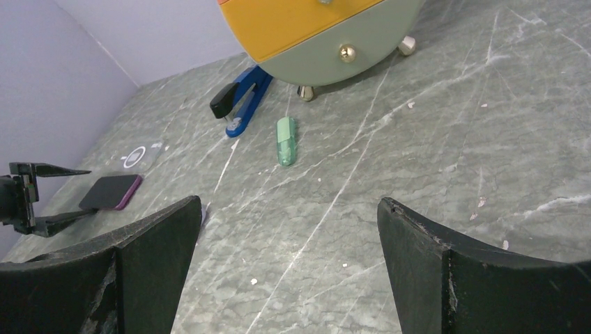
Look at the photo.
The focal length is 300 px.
By how much should the gripper move forward to bring its tips level with the green tube? [mm]

237 millimetres

Where is the green tube left-right relative to the gripper fingers, and how far? [mm]

left by 16 millimetres

